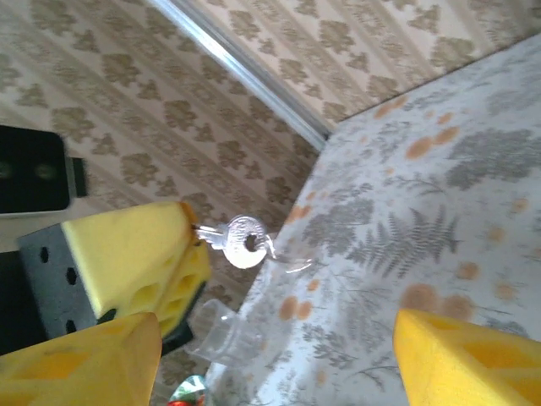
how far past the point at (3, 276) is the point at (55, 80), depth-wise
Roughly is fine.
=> 455 millimetres.
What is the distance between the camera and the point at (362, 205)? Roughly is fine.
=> 506 millimetres.
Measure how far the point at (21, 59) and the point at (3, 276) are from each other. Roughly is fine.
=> 609 millimetres.
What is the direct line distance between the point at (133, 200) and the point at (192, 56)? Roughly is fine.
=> 335 millimetres.
